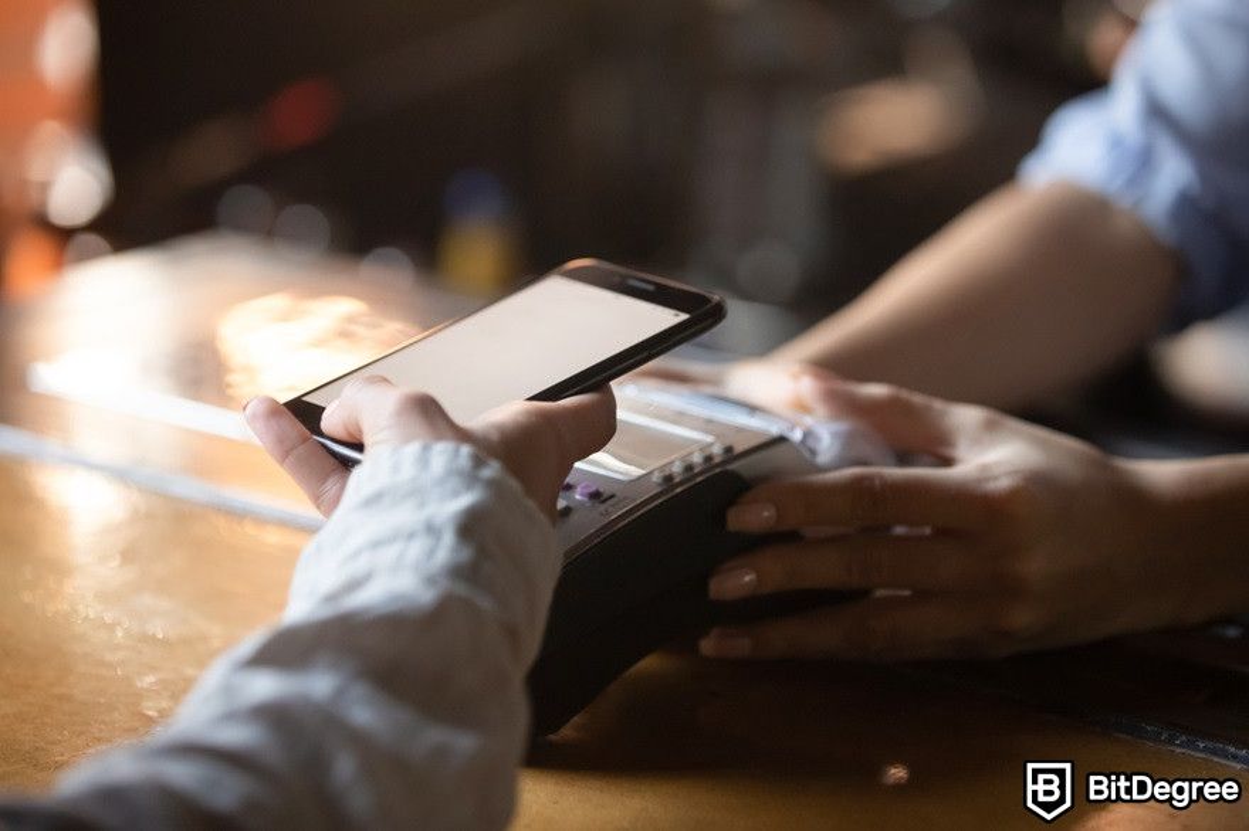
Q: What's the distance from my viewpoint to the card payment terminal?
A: The depth of the card payment terminal is 66.4 centimeters.
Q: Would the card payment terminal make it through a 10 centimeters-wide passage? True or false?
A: true
